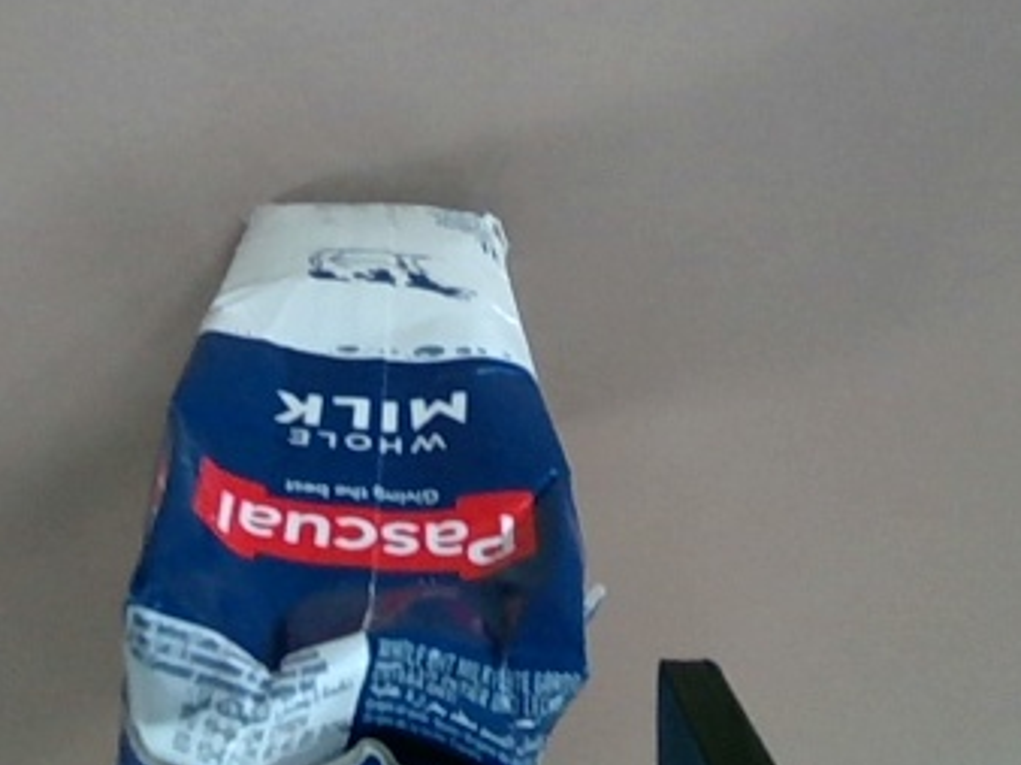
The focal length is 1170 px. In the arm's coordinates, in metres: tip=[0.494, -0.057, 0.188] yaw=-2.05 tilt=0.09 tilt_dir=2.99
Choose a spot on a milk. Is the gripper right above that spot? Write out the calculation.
Milk: at (354, 588)
Spot straight below the gripper: (313, 684)
Offset right in the picture ≈ 0.006 m
Offset up in the picture ≈ 0.010 m
Picture right, in the arm's axes = (cos(yaw), sin(yaw)) = (cos(-2.05), sin(-2.05)) = (-0.461, -0.887)
Picture up, in the arm's axes = (-sin(yaw), cos(yaw)) = (0.887, -0.461)
Move = offset right × picture right + offset up × picture up = 0.006 × (-0.461, -0.887) + 0.010 × (0.887, -0.461) = (0.006, -0.010) m
New position = tip + move = (0.494, -0.057) + (0.006, -0.010) = (0.500, -0.067) m
Length of the move = √(0.006² + (-0.010)²) = 0.012 m
Lined up (within 0.02 m)? 0.012 < 0.02, so yes
